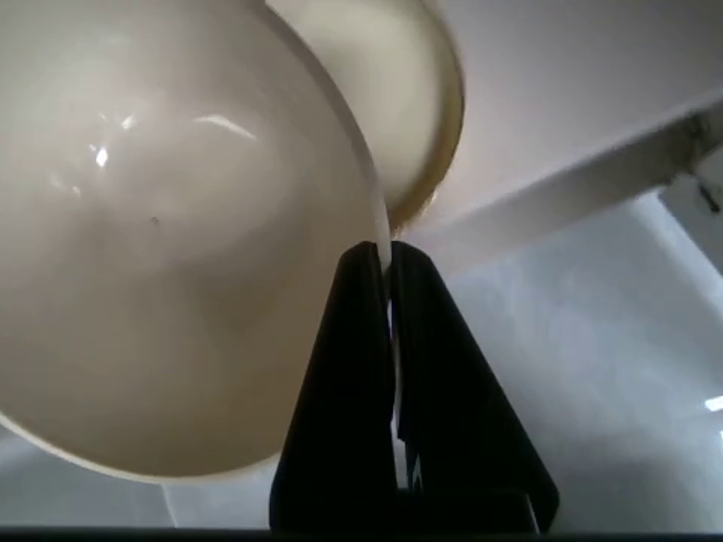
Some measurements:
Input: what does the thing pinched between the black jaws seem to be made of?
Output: it looks like a smooth, glossy material, maybe ceramic or hard plastic.
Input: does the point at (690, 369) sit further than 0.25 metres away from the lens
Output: Yes.
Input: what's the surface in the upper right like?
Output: plain, pale and flat
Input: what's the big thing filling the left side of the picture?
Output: it's a large off-white bowl.
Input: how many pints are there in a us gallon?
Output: there are 8 pints in a us gallon.
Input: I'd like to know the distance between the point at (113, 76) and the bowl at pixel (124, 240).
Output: 0.065 metres.
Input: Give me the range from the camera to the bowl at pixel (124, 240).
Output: 0.202 metres.
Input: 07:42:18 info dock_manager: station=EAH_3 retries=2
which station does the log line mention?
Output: the log line gives the station as EAH_3.
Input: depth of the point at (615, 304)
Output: 0.617 metres.
